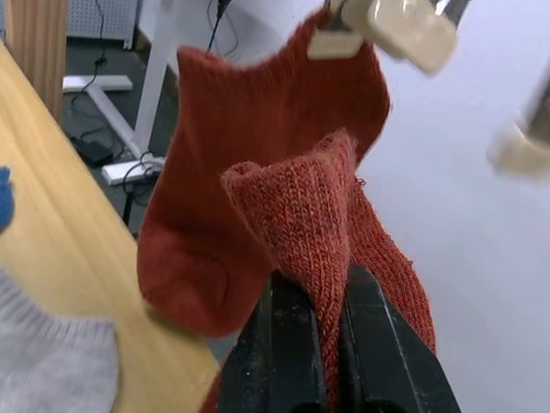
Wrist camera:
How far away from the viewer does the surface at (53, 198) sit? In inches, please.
11.5 inches.

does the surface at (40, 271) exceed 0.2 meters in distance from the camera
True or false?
True.

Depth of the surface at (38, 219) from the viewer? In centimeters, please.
27.3 centimeters.

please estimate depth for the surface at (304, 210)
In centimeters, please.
7.4 centimeters.

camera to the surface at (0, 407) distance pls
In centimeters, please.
18.4 centimeters.

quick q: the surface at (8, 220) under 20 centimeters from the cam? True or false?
False.

